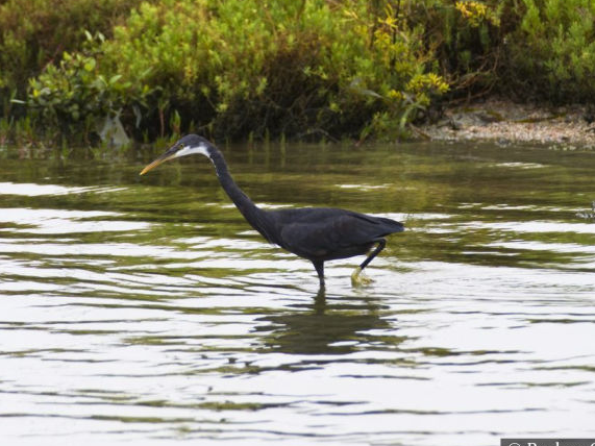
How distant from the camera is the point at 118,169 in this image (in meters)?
28.4

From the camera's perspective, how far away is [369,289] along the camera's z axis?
50.7 feet

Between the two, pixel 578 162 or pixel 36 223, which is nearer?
pixel 36 223

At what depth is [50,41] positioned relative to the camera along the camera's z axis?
37988mm

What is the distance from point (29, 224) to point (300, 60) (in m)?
12.4

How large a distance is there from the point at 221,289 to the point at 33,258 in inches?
97.0

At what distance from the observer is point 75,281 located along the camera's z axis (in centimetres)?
1579

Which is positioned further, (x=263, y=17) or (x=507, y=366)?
(x=263, y=17)

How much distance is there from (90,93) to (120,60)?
1.68 meters

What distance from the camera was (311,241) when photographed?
15.0 metres

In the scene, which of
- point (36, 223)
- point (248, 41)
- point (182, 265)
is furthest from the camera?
point (248, 41)

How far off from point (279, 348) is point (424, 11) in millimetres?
22669

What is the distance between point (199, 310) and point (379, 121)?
1847 centimetres

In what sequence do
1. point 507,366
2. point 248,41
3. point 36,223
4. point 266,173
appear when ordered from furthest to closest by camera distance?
point 248,41
point 266,173
point 36,223
point 507,366

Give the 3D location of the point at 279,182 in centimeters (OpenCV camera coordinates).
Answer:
(-19, -44, 2550)

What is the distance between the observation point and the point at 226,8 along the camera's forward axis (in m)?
33.4

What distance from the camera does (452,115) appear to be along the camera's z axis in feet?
113

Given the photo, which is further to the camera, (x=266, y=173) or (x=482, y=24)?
(x=482, y=24)

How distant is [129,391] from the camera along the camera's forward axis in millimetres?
10704

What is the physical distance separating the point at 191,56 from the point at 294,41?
147 centimetres

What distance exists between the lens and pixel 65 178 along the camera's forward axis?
2693 cm

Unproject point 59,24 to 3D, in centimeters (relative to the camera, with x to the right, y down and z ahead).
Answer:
(-381, -319, 3774)

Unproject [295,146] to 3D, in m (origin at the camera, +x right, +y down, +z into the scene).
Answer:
(-0.03, -1.05, 32.28)
